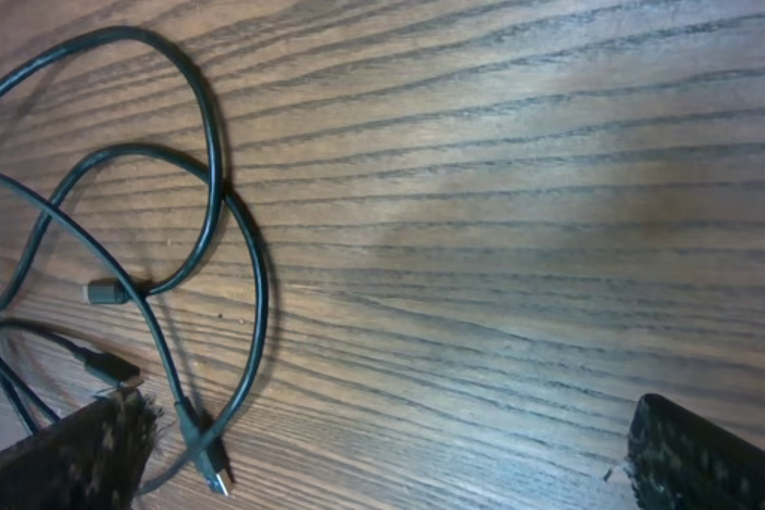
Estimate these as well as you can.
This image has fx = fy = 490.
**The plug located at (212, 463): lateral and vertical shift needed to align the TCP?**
Left 8.5 centimeters, then down 11.2 centimeters

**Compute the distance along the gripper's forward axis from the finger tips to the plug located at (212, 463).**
8.4 centimeters

